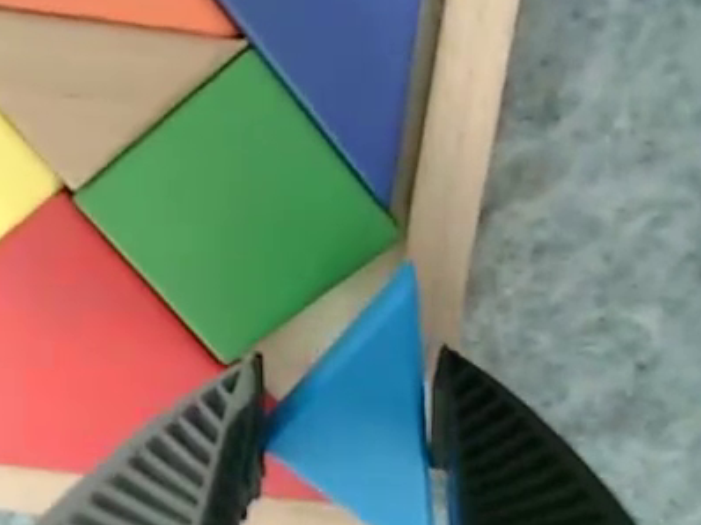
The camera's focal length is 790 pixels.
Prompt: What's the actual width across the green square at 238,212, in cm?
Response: approximately 3.6 cm

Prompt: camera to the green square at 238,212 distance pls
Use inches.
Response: approximately 4.7 in

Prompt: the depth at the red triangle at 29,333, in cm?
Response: approximately 12.9 cm

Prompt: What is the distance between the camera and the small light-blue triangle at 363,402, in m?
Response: approximately 0.114 m

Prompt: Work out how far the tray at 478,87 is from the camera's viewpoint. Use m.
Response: approximately 0.113 m

